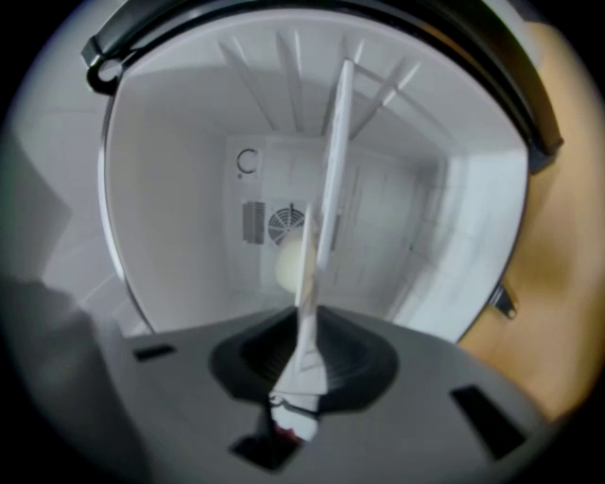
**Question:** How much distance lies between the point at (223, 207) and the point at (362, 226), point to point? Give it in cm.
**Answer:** about 27.6 cm

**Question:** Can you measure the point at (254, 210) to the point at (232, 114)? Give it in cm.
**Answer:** about 16.3 cm

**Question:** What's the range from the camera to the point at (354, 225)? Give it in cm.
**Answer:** about 26.5 cm

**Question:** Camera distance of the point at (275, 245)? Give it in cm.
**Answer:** about 28.1 cm

